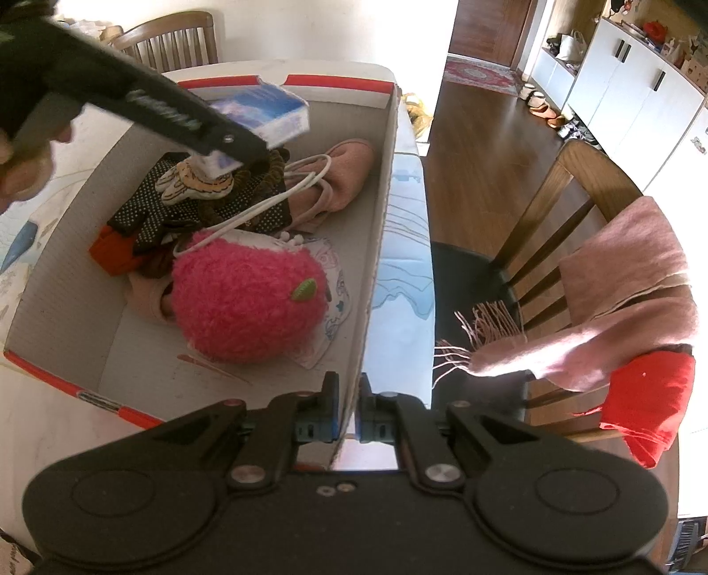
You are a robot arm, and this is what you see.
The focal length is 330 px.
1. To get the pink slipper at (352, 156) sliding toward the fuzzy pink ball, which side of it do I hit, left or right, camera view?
right
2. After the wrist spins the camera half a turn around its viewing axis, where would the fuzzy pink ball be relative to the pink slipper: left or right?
right
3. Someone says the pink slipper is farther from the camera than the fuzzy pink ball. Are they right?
yes
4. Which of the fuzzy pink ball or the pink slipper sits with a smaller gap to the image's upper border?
the pink slipper
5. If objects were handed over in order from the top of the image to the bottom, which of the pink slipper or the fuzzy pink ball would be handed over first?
the pink slipper
